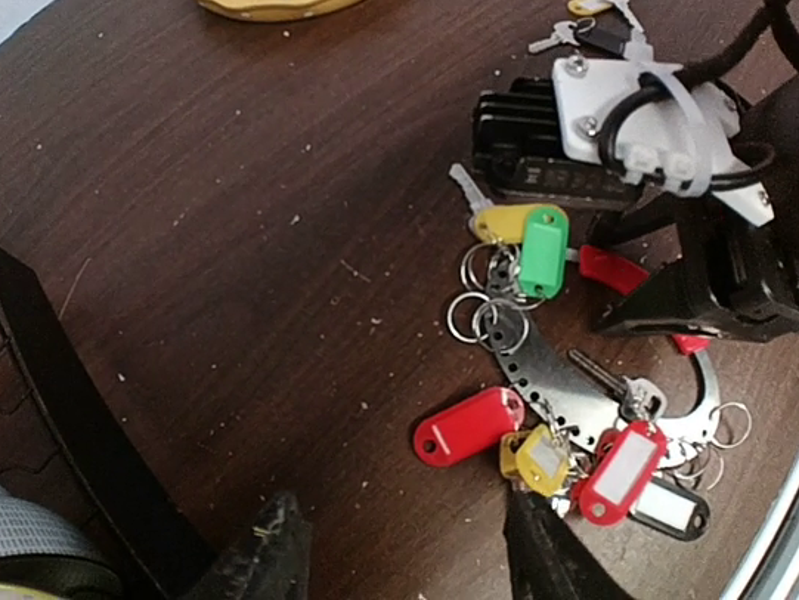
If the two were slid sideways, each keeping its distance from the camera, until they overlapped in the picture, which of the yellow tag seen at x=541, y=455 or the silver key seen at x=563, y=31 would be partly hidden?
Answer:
the silver key
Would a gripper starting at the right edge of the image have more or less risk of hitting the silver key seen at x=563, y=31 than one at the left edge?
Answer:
more
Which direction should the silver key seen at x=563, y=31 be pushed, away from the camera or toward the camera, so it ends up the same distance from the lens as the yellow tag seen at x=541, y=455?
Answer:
toward the camera
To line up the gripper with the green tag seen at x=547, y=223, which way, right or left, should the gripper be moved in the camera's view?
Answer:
right
